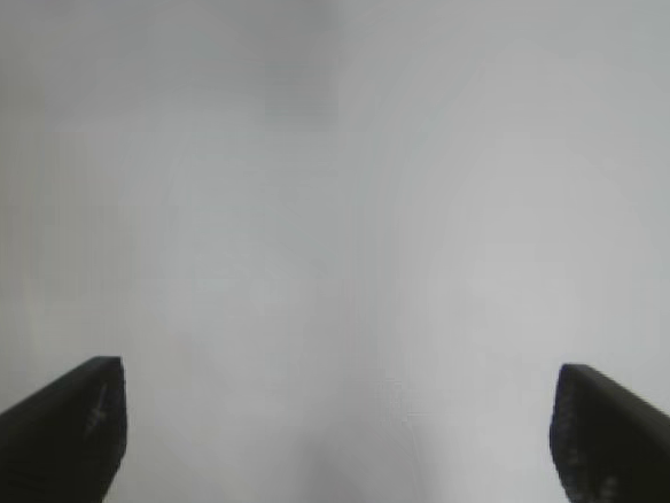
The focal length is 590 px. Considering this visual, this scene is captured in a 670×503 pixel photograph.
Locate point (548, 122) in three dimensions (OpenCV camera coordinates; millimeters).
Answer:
(86, -52, 229)

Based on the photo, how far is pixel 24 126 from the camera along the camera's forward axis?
0.23 metres

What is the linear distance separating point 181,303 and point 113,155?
70 mm

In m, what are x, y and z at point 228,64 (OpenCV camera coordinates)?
(-0.040, -0.071, 0.219)

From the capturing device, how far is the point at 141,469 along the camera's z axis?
0.29m

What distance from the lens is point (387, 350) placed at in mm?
265

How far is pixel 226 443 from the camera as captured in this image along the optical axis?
284mm

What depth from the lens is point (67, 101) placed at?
22.6 centimetres

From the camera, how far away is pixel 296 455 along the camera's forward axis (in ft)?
0.94

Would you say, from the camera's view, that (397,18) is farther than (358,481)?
No

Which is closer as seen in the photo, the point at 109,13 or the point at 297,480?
the point at 109,13

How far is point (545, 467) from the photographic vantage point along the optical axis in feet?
0.94

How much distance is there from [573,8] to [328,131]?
102mm

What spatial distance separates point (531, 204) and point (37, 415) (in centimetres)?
20.4

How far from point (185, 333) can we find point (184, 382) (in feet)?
0.09

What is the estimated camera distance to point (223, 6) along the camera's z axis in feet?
0.70

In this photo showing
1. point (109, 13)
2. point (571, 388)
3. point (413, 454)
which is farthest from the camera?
point (413, 454)

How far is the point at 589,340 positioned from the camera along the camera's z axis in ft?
0.86

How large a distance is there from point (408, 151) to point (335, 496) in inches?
7.04

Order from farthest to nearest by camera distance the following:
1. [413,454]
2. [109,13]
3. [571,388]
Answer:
[413,454], [109,13], [571,388]

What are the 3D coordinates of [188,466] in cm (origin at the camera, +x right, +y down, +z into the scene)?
(-7.3, 10.7, 28.9)

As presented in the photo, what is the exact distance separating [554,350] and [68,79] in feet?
0.78

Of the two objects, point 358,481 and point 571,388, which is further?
point 358,481
